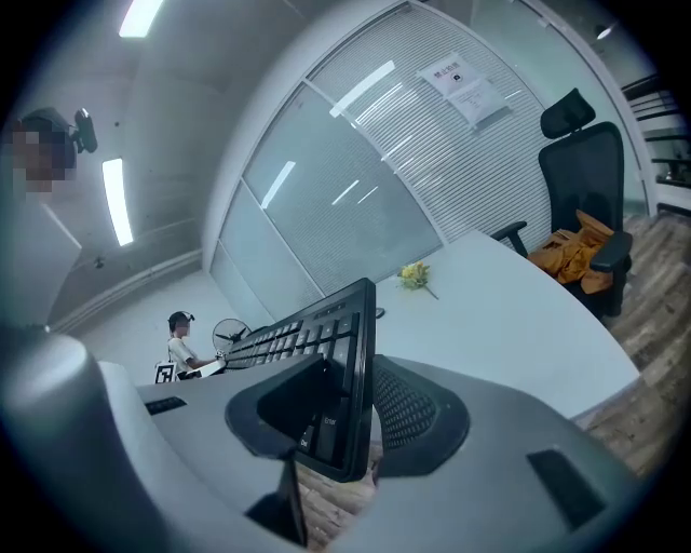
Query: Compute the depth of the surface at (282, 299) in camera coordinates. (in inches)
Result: The surface at (282, 299) sits about 69.5 inches away.
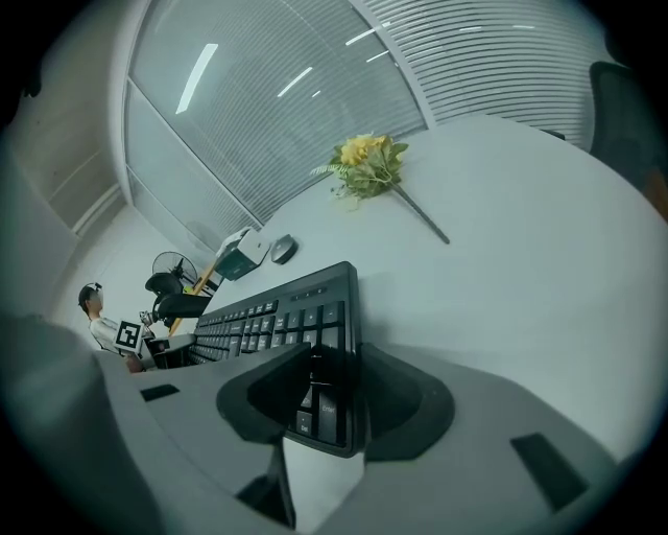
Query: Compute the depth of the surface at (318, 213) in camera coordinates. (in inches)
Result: The surface at (318, 213) sits about 14.4 inches away.
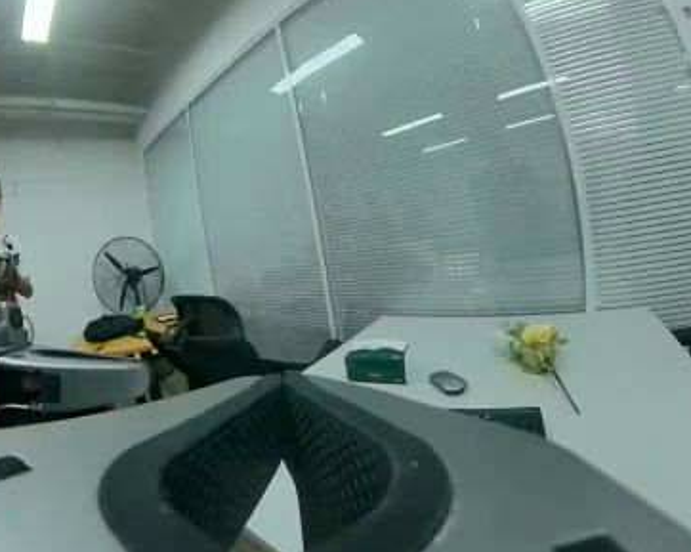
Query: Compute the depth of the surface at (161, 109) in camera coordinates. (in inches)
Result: The surface at (161, 109) sits about 84.3 inches away.
